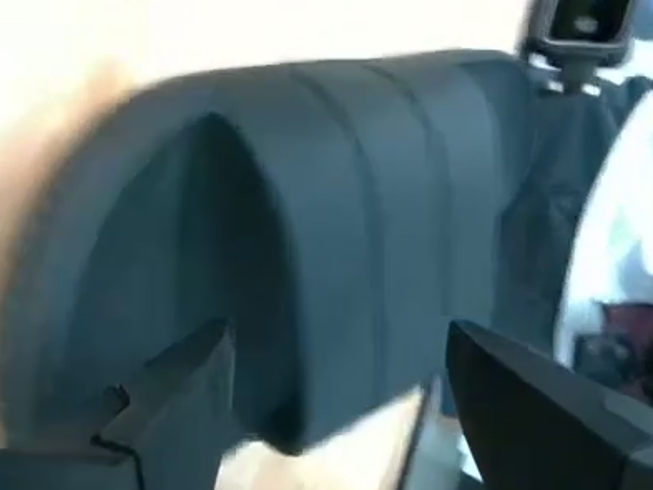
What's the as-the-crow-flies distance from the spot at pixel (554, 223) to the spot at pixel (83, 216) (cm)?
My estimate is 69.5 cm.

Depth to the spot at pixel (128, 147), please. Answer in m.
It's about 0.106 m away.

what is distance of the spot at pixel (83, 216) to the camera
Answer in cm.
I'd estimate 10.1 cm.

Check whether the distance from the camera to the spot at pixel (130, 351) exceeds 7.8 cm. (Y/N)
Y

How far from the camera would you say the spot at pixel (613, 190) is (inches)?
I'd say 26.4 in.

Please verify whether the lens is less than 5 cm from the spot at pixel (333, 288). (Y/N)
N

